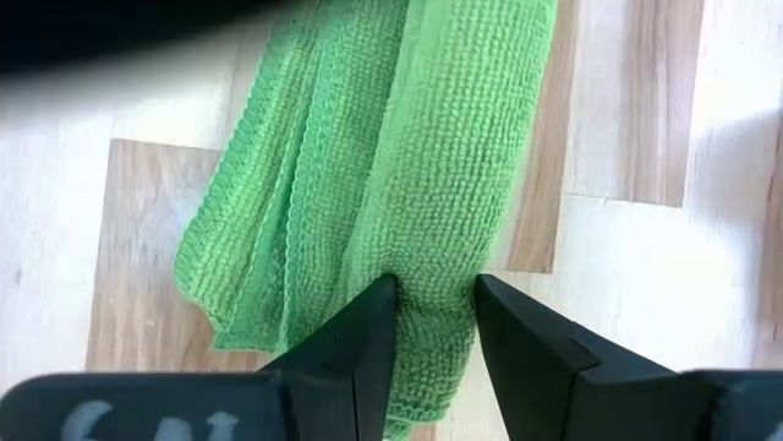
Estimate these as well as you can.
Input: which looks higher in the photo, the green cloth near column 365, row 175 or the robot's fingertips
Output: the green cloth near column 365, row 175
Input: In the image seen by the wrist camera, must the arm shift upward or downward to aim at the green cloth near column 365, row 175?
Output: up
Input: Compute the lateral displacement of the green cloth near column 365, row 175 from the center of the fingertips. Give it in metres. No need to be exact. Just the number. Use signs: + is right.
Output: -0.02
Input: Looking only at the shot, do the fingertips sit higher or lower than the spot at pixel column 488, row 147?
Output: lower
